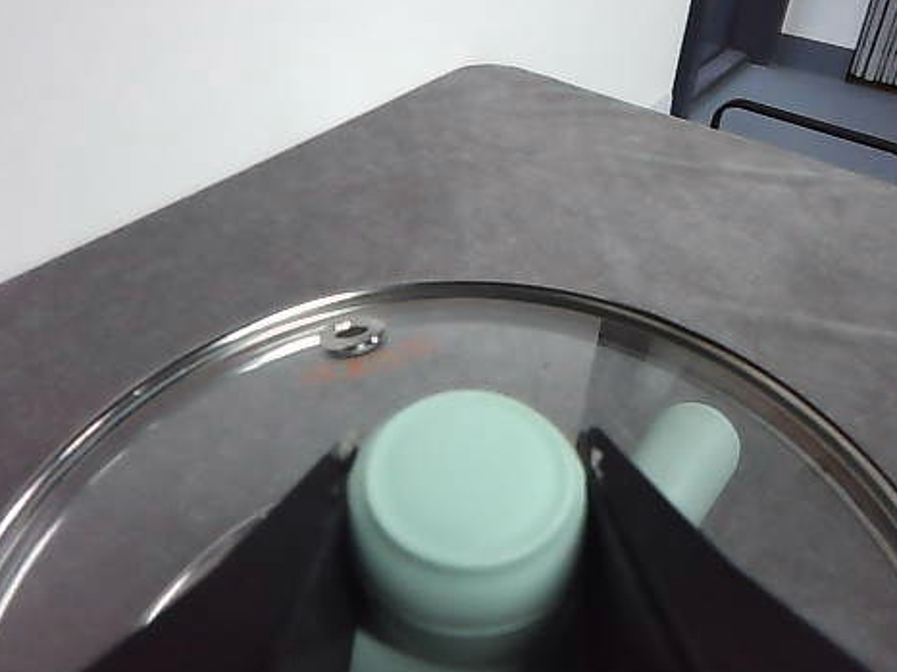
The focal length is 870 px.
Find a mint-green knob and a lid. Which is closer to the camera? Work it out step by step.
Mint-green knob: pixel (468, 486), depth ≈ 10.7 cm
Lid: pixel (156, 486), depth ≈ 16.2 cm
Depths: 10.7 < 16.2
Answer: mint-green knob
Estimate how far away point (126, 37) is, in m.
0.543
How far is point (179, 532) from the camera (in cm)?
15.7
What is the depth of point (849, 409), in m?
0.494
